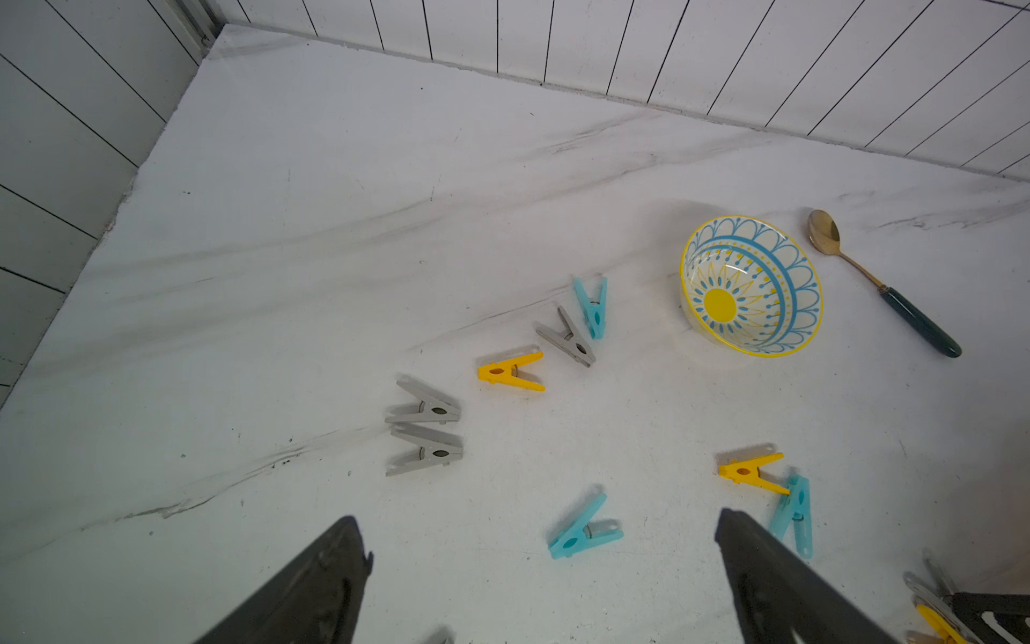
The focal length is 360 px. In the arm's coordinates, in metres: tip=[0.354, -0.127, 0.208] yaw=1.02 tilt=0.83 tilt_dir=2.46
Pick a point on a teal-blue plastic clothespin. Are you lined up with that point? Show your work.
Teal-blue plastic clothespin: pixel (582, 530)
Spot straight below the gripper: (496, 486)
Offset right in the picture ≈ 0.064 m
Offset up in the picture ≈ -0.029 m
Picture right, in the arm's axes = (cos(yaw), sin(yaw)) = (cos(1.02), sin(1.02)) = (0.523, 0.852)
Picture up, in the arm's axes = (-sin(yaw), cos(yaw)) = (-0.852, 0.523)
Move = offset right × picture right + offset up × picture up = 0.064 × (0.523, 0.852) + (-0.029) × (-0.852, 0.523) = (0.058, 0.039) m
Target = tip + move = (0.354, -0.127) + (0.058, 0.039) = (0.412, -0.088) m
Length of the move = √(0.058² + 0.039²) = 0.070 m
Lined up (within 0.02 m)? 0.070 ≥ 0.02, so no
